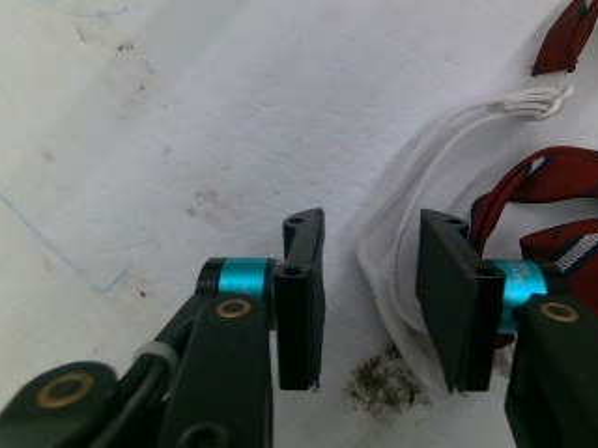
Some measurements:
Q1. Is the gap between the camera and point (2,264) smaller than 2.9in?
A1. no

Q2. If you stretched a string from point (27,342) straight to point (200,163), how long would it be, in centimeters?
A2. Approximately 7.7cm.

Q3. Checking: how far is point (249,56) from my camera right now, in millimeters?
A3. I'd say 124mm.

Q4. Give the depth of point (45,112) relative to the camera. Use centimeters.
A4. 13.3cm, roughly.

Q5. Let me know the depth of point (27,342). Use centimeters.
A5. I'd estimate 13.0cm.

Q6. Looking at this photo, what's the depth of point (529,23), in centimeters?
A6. I'd estimate 11.1cm.

